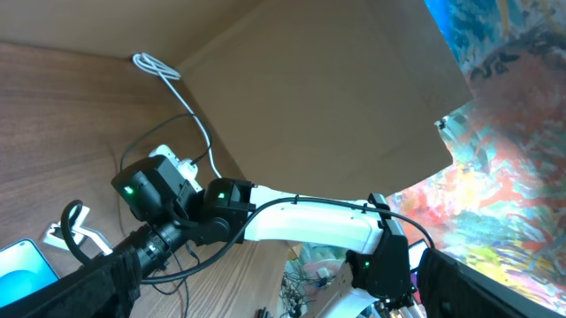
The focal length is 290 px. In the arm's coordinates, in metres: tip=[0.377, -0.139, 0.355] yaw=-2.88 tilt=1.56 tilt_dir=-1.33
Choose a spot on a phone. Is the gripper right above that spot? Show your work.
Phone: at (28, 274)
Going straight down, the gripper lands: below the picture
Error right in the picture ~ -0.005 m
Error up in the picture ~ 0.169 m
Picture right, in the arm's axes = (cos(yaw), sin(yaw)) = (cos(-2.88), sin(-2.88)) = (-0.966, -0.259)
Picture up, in the arm's axes = (-sin(yaw), cos(yaw)) = (0.259, -0.966)
Move = error right * picture right + error up * picture up = -0.005 * (-0.966, -0.259) + 0.169 * (0.259, -0.966) = (0.049, -0.162) m
New position = tip + move = (0.377, -0.139) + (0.049, -0.162) = (0.426, -0.301) m
Length of the move = sqrt(0.049**2 + (-0.162)**2) = 0.169 m
Lined up (within 0.02 m)? 0.169 >= 0.02, so no
